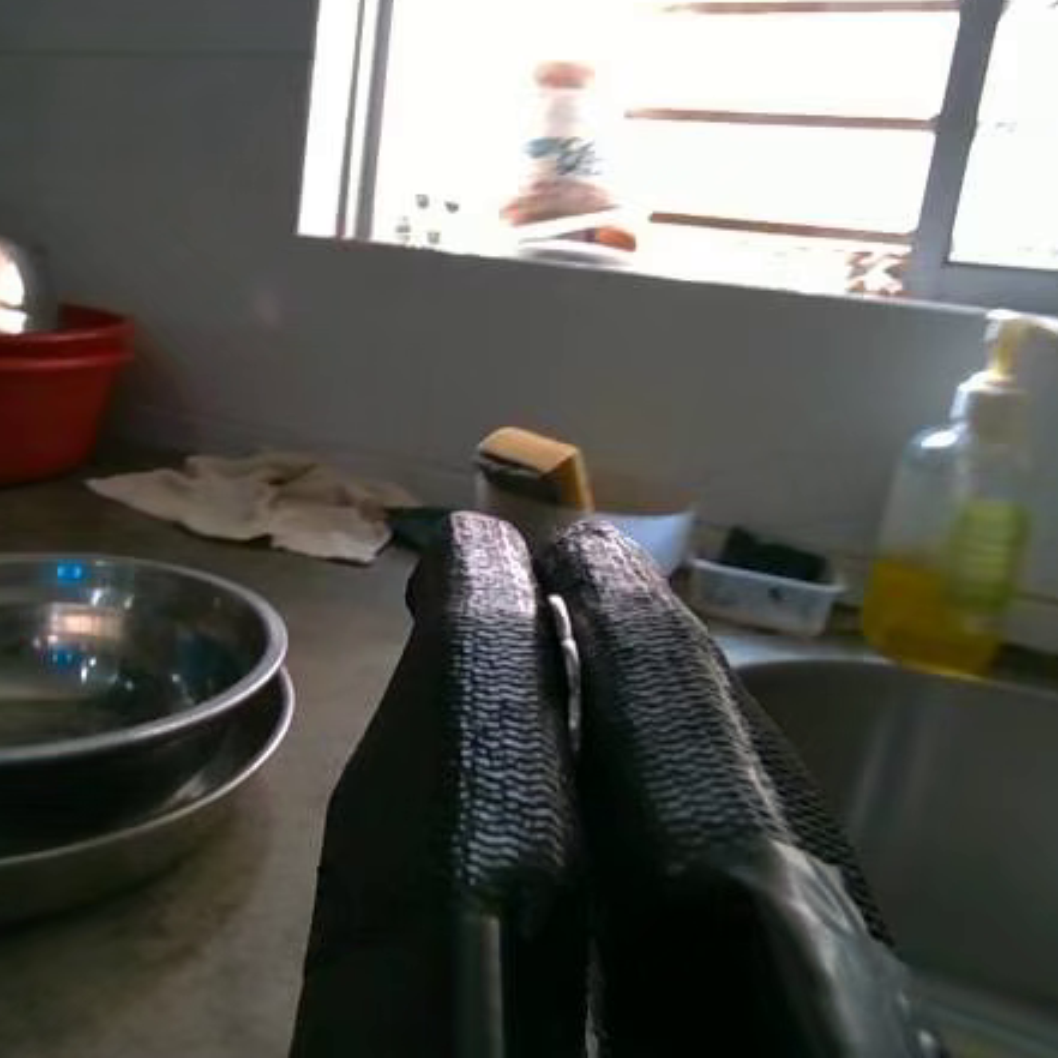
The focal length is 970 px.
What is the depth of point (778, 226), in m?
0.755
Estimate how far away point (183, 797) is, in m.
0.271
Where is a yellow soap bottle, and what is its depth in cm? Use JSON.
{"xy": [946, 576], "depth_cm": 51.8}
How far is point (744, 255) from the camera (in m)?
0.775
